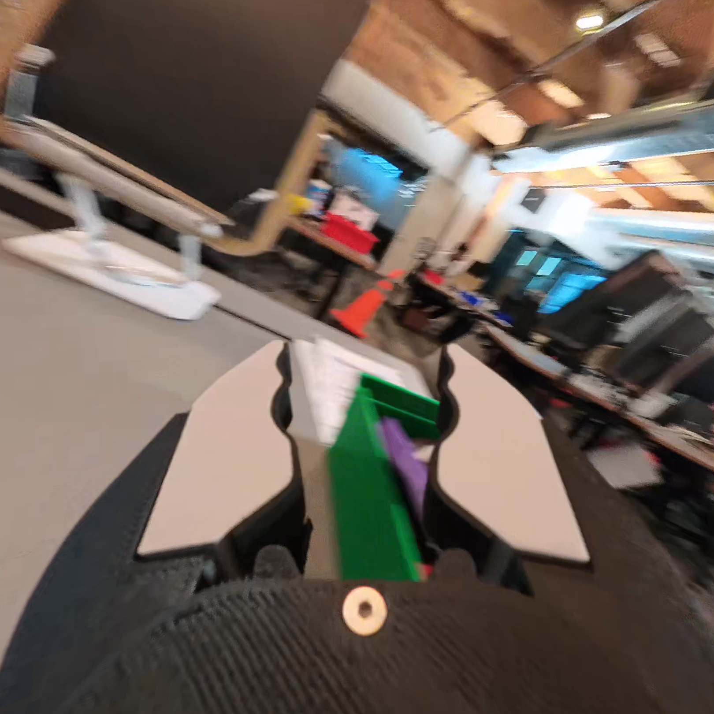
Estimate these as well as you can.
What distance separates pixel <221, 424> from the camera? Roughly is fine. 0.1 metres
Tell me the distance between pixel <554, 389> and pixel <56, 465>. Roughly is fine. 2.5 metres
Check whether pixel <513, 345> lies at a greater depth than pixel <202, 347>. Yes
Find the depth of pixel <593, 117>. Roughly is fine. 4.0 metres
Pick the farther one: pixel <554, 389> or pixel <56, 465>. Pixel <554, 389>
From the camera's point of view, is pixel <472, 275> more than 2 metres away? Yes
